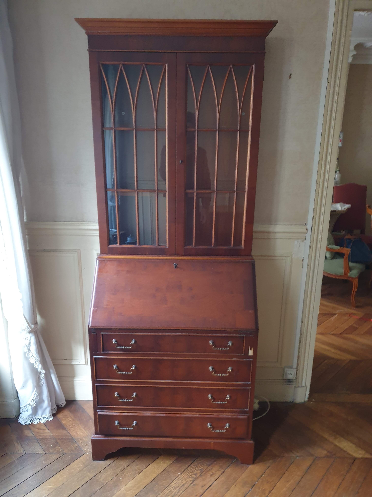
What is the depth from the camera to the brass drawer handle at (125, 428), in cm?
183.5
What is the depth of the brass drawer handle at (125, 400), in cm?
181.4
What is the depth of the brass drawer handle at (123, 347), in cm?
173.6
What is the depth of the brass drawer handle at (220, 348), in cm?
173.2
